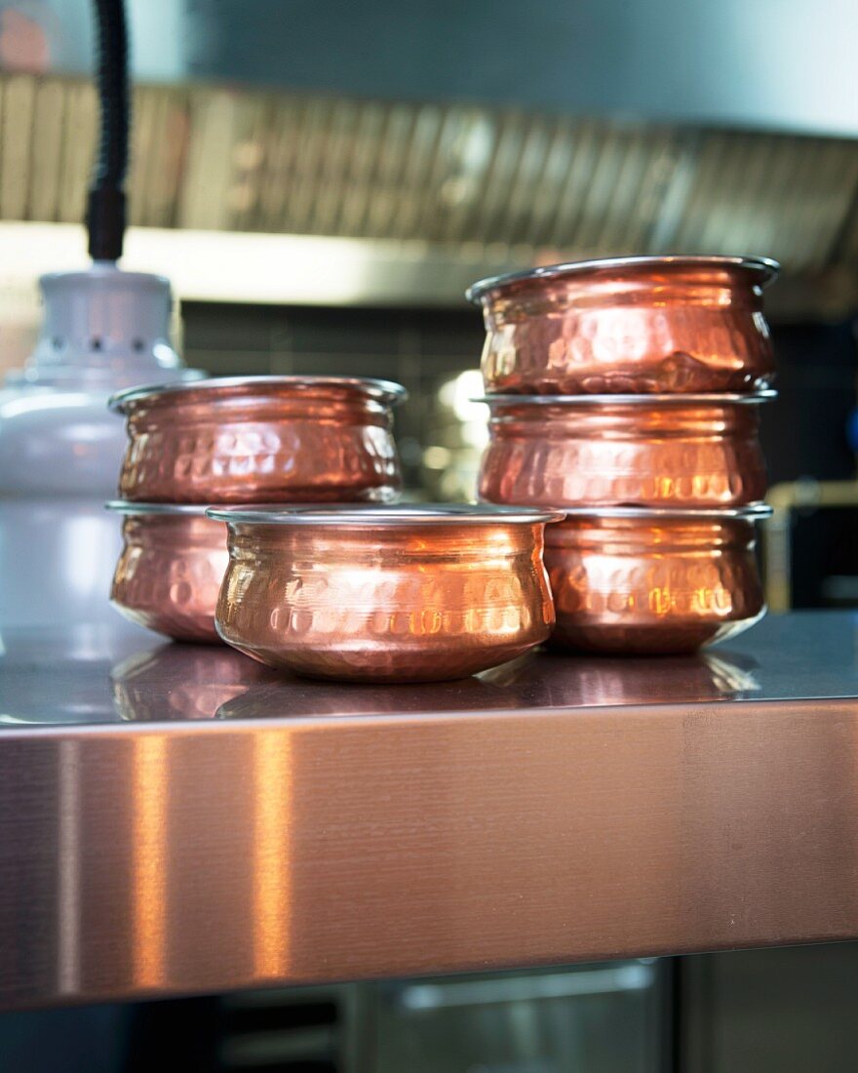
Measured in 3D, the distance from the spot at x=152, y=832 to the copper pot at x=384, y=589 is 13.2 centimeters.
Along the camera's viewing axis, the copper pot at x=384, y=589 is 74.2 centimeters out.
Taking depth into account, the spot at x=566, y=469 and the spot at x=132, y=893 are 29.8 centimeters apart.
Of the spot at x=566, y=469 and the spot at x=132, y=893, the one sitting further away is the spot at x=566, y=469.
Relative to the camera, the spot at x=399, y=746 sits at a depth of 69.7 centimeters.
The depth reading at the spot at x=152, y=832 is 68.5 centimeters.
